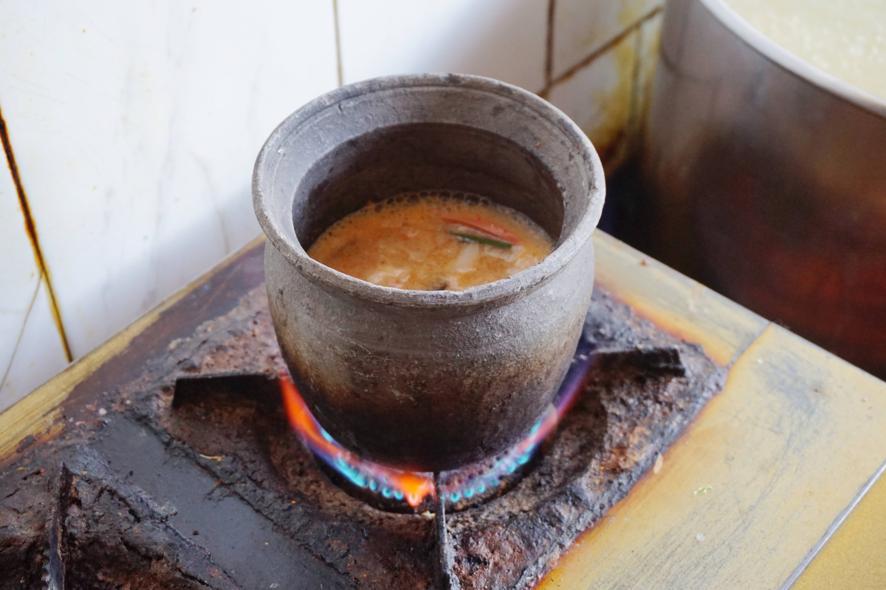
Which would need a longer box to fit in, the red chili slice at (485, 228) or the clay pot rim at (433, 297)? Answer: the clay pot rim
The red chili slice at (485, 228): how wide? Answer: ~6mm
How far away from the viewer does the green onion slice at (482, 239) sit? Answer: ~582mm
